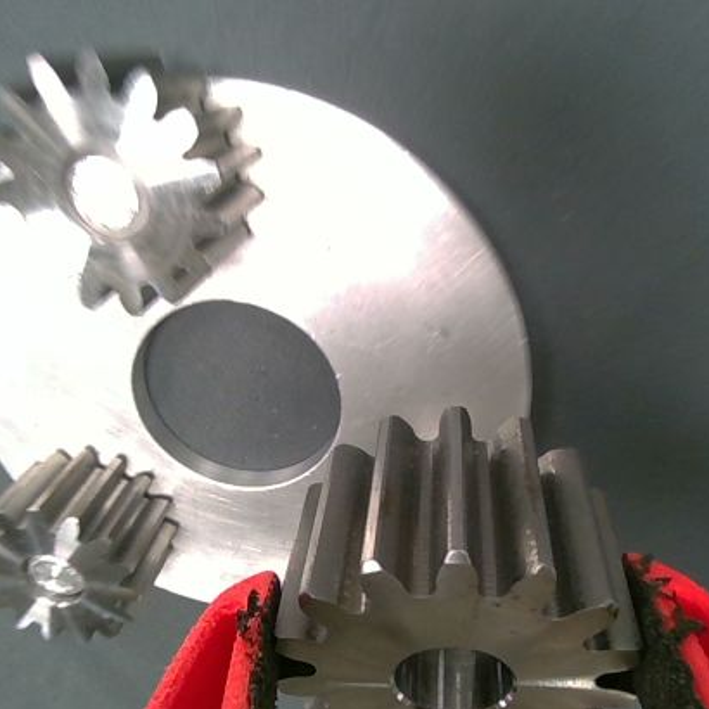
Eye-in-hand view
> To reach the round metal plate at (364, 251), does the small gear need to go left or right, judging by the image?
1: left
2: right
2
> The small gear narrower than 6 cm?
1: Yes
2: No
1
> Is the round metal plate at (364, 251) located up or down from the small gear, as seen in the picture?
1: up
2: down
1
